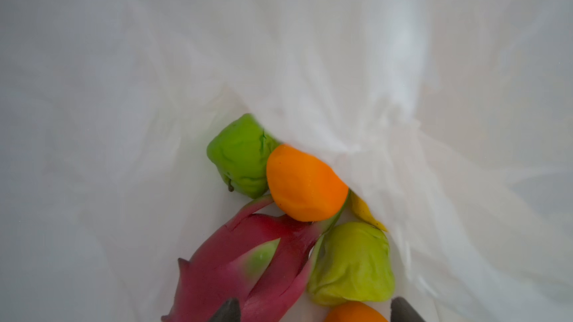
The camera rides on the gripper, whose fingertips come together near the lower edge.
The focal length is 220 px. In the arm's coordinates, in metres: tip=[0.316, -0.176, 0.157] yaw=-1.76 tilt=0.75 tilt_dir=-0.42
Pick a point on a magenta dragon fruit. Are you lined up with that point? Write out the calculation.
Magenta dragon fruit: pixel (234, 267)
Going straight down, the gripper lands at: (291, 284)
Gap right in the picture ≈ -0.040 m
Gap up in the picture ≈ 0.015 m
Picture right, in the arm's axes = (cos(yaw), sin(yaw)) = (cos(-1.76), sin(-1.76)) = (-0.188, -0.982)
Picture up, in the arm's axes = (-sin(yaw), cos(yaw)) = (0.982, -0.188)
Move = gap right × picture right + gap up × picture up = -0.040 × (-0.188, -0.982) + 0.015 × (0.982, -0.188) = (0.022, 0.036) m
New position = tip + move = (0.316, -0.176) + (0.022, 0.036) = (0.338, -0.140) m
Distance to move = √(0.022² + 0.036²) = 0.042 m
Lined up (within 0.02 m)? 0.042 ≥ 0.02, so no
